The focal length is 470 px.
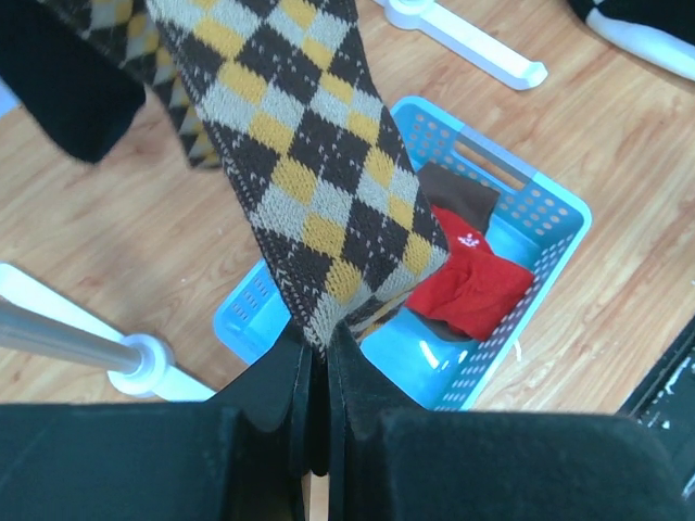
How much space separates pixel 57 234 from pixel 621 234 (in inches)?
23.97

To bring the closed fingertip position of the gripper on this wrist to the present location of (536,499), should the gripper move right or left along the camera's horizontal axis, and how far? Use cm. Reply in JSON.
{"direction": "right", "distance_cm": 2.2}

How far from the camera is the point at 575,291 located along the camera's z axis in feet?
1.63

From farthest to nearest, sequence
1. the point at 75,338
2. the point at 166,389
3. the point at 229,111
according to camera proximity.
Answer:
the point at 166,389, the point at 75,338, the point at 229,111

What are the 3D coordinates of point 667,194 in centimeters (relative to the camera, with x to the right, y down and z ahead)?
(35.1, -7.2, 53.4)

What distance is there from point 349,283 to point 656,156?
55.9 cm

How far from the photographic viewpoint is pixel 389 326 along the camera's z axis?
1.546ft

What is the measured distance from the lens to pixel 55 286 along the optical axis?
47.0 cm

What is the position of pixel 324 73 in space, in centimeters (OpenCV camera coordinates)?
(-0.7, -5.3, 13.2)

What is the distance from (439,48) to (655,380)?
1.432 feet

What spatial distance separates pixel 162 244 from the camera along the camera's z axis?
0.49m

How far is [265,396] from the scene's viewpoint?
8.1 cm

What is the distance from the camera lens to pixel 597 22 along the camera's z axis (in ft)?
1.91

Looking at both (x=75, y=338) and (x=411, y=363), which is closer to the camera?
(x=75, y=338)

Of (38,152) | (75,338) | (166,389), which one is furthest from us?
(38,152)

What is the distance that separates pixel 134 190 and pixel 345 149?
1.452 ft

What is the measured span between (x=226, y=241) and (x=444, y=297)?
0.765 ft

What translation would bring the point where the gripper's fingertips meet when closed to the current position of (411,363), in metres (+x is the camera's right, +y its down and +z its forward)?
(0.071, 0.080, 0.313)

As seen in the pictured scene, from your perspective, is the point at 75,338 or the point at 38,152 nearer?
the point at 75,338

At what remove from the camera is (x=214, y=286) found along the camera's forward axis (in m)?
0.48

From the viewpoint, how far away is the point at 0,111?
52.9 cm

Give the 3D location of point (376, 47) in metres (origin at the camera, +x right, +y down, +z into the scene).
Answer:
(0.034, -0.261, 0.578)

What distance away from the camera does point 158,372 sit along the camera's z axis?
42.6 centimetres

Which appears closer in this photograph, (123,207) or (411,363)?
(411,363)

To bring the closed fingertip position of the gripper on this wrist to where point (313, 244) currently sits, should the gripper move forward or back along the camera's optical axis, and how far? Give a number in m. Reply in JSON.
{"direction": "back", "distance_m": 0.028}

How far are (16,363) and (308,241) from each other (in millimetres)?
471

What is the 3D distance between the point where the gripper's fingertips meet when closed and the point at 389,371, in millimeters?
326
